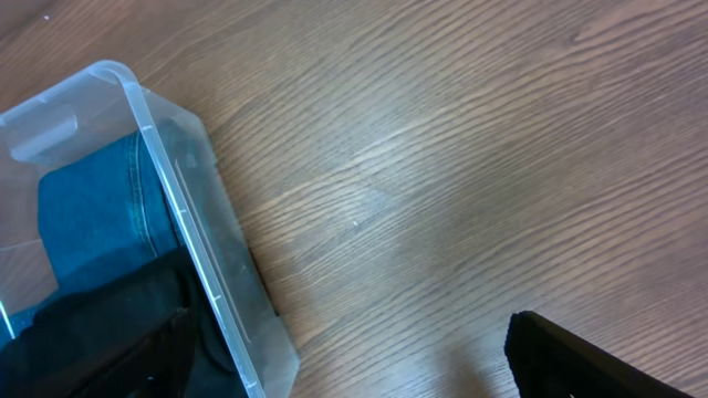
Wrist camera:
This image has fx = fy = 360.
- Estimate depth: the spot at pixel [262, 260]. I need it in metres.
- It's about 0.441 m away.
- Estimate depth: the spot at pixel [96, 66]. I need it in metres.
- It's about 0.313 m away.
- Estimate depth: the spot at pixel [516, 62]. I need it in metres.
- It's about 0.390 m away.
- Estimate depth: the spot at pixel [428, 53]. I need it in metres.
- It's about 0.404 m away.
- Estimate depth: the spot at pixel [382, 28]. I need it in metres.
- It's about 0.411 m away.
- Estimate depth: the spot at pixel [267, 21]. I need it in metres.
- It's about 0.431 m away.
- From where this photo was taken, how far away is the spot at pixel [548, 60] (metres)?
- The spot at pixel [548, 60] sits about 0.385 m away.
